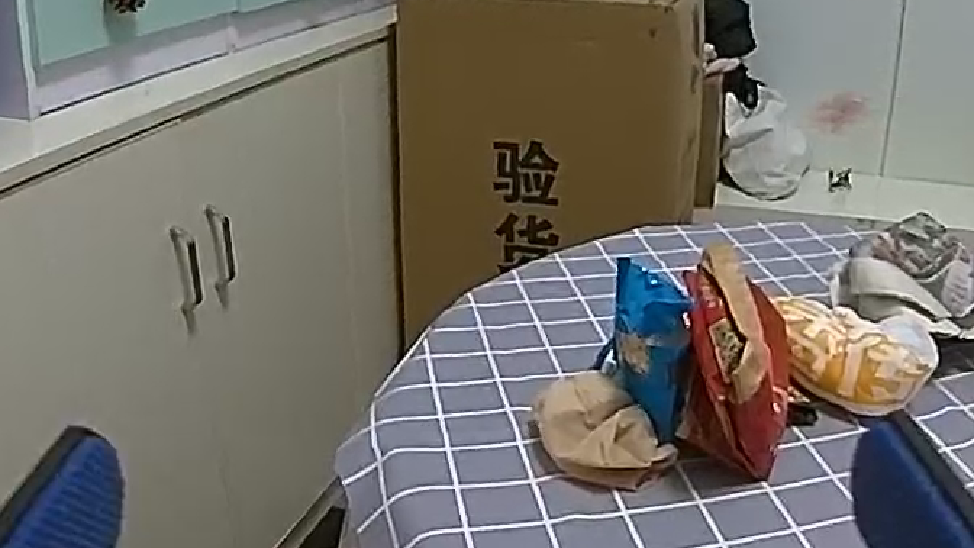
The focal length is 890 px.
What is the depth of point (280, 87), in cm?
114.0
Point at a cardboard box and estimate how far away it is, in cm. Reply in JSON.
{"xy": [550, 125], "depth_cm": 134.3}
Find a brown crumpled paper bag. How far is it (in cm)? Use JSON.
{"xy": [600, 432], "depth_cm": 43.6}
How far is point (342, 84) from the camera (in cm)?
129.6
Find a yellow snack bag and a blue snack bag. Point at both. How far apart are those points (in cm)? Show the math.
Yellow snack bag: at (854, 357), depth ≈ 47.0 cm
Blue snack bag: at (651, 357), depth ≈ 44.3 cm
Difference across the image ≈ 12.6 cm
Depth difference = 47.0 - 44.3 = 2.7 cm
Straight-line distance = sqrt(difference across the image^2 + depth difference^2) = sqrt(12.6^2 + 2.7^2) = 12.9 cm
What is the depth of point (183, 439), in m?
1.006
